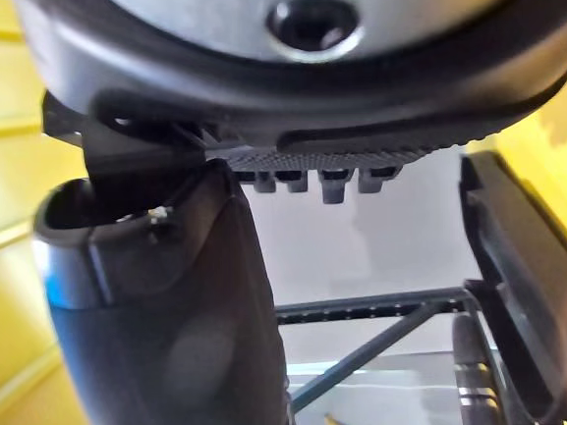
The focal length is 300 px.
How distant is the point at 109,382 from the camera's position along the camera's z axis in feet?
0.192

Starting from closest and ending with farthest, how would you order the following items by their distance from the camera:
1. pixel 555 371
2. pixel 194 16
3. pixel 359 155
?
pixel 194 16
pixel 359 155
pixel 555 371

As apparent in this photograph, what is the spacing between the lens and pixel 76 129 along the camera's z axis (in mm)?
63

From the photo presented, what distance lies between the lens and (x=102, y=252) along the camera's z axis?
1.94 inches

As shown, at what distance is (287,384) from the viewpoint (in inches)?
3.84

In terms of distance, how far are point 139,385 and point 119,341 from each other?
11 mm

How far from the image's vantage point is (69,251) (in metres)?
0.049

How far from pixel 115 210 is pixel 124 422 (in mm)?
45

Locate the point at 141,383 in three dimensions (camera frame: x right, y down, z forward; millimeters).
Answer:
(-29, 35, 59)

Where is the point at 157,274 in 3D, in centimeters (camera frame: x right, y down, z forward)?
(-2.3, 1.1, 5.3)

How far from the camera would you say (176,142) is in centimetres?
6.4

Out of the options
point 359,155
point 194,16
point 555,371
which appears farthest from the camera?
point 555,371

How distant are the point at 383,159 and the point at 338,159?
0.012m

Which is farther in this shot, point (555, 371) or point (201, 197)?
point (555, 371)

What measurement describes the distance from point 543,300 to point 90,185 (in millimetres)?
210

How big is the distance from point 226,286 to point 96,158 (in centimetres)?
3.7

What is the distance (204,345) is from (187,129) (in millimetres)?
47

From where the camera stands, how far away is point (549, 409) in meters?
0.134

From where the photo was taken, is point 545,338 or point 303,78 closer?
point 303,78

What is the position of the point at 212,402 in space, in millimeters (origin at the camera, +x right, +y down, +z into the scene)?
(-16, 43, 66)

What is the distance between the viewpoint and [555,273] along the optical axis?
157mm

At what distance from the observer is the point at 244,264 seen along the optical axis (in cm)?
7.2

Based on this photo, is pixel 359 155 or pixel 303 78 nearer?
pixel 303 78
